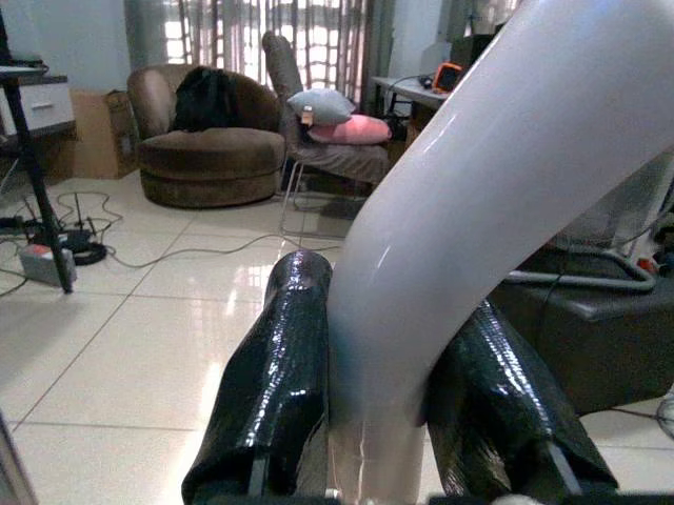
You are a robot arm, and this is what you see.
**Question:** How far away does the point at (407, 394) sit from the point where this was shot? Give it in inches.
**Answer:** roughly 2.8 inches

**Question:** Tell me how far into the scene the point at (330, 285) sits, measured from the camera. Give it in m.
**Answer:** roughly 0.077 meters

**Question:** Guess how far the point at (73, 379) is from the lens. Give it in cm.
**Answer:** roughly 98.2 centimeters

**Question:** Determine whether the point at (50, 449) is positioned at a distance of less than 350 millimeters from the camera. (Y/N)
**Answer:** N

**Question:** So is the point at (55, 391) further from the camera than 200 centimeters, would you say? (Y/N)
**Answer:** N

